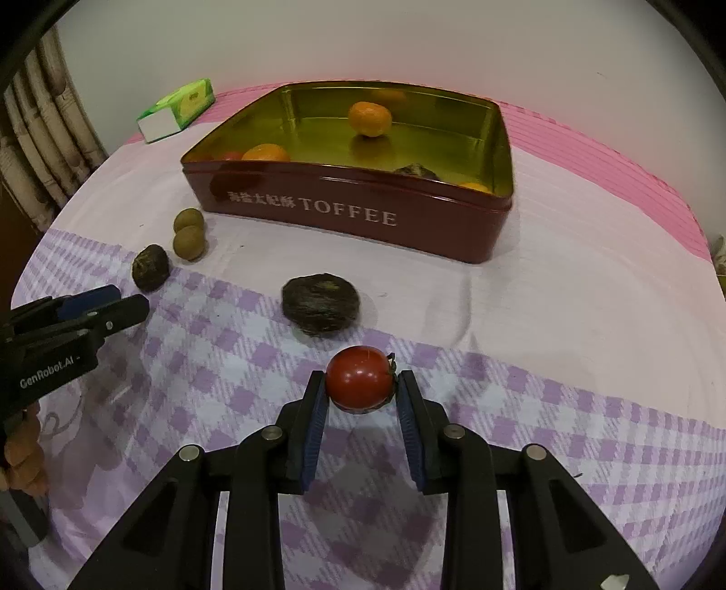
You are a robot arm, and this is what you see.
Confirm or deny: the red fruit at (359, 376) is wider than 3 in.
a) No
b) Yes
a
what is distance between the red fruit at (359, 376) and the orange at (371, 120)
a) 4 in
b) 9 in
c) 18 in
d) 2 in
b
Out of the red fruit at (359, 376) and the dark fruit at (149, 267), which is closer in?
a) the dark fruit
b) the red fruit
b
